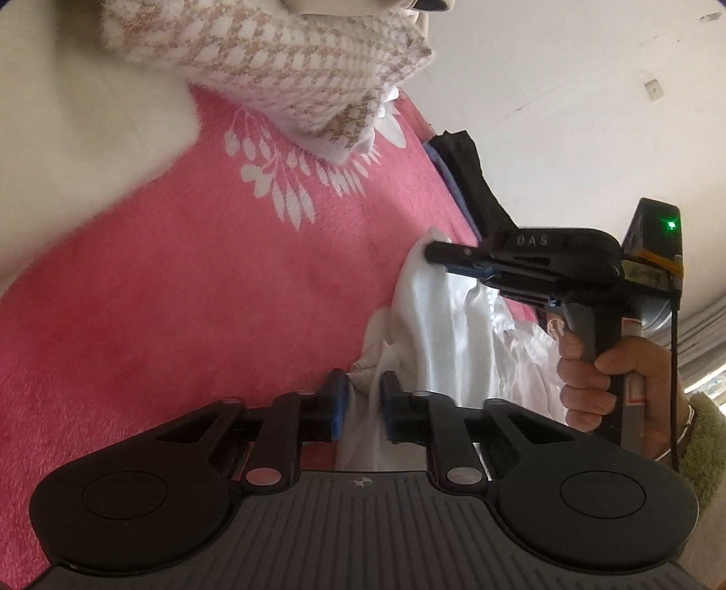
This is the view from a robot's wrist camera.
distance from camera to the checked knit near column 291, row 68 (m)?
0.123 metres

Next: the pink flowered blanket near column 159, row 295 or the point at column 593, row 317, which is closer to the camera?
the pink flowered blanket near column 159, row 295

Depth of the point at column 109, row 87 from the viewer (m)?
0.075 metres

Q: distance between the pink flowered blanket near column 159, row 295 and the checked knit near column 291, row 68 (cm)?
10.9 centimetres

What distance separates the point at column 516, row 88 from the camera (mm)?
1087 millimetres

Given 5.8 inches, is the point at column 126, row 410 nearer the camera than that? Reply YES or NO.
YES

